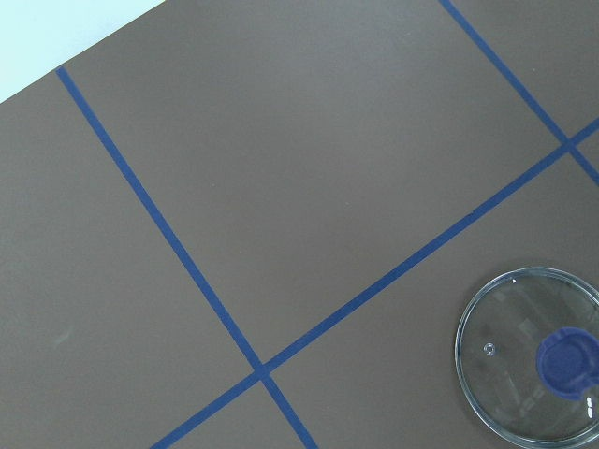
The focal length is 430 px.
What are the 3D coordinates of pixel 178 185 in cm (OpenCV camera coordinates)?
(-12.9, -4.3, 46.2)

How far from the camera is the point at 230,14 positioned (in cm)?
49.5

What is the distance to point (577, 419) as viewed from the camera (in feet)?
1.383

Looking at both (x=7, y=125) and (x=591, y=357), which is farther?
(x=7, y=125)

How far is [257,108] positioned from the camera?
18.74 inches

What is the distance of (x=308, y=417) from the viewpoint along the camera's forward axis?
42.3 cm

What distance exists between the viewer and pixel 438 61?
1.590 feet

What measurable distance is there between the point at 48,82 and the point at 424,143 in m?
0.421

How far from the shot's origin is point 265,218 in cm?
45.6

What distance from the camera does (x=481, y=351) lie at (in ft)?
1.420

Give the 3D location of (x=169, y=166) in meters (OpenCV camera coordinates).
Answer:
(-0.139, -0.064, 0.466)

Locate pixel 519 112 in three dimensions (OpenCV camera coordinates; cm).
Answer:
(24.1, -12.4, 47.4)

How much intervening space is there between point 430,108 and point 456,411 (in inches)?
12.39

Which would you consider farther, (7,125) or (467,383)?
(7,125)

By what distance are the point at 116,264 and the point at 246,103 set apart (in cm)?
22.0

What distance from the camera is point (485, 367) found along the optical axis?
0.430 m

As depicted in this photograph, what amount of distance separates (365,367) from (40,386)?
32.2 centimetres

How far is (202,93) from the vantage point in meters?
0.480

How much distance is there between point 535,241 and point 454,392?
0.577 ft

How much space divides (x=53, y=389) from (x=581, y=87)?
64.1 cm
